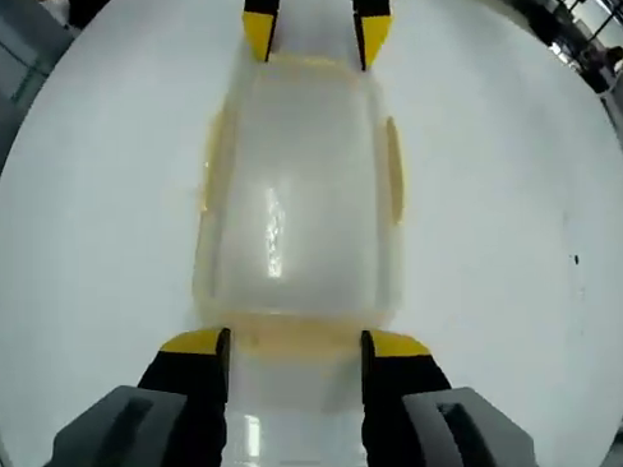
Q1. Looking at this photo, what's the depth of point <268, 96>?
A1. 16.8 cm from the camera.

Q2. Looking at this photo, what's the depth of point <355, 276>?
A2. 14.8 cm from the camera.

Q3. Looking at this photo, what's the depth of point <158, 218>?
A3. 13.9 cm from the camera.

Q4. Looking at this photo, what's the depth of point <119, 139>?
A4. 14.5 cm from the camera.

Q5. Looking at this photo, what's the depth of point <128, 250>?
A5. 13.2 cm from the camera.

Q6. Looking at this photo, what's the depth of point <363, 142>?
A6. 17.0 cm from the camera.

